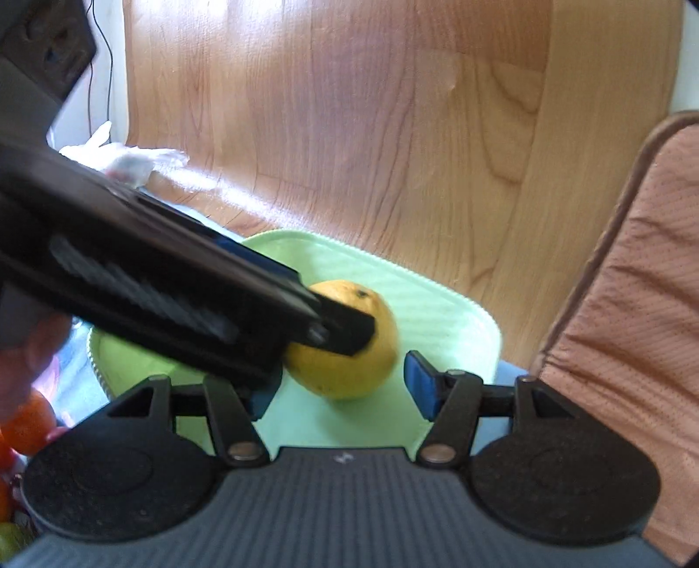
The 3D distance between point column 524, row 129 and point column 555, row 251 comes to 0.089 meters.
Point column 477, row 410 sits 0.073 meters from the camera.
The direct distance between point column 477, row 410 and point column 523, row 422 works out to 0.014 meters.
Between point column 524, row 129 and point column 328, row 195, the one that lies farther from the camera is point column 328, row 195.
